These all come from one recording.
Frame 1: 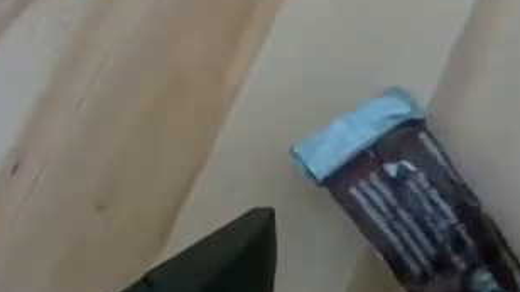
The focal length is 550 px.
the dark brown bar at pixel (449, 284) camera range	11.4 cm
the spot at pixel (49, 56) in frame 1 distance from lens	14.2 cm
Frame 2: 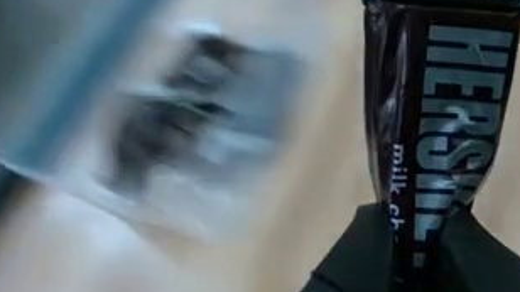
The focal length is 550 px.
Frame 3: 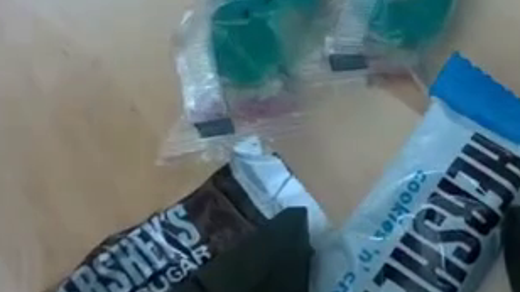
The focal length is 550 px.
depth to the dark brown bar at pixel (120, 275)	11.2 cm
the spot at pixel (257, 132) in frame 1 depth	13.4 cm
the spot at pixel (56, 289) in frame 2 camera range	38.8 cm
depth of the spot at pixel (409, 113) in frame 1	12.3 cm
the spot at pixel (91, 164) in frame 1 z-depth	13.9 cm
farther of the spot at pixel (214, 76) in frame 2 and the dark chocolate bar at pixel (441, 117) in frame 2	the spot at pixel (214, 76) in frame 2
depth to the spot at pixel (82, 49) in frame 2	47.8 cm
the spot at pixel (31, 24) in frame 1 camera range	14.4 cm
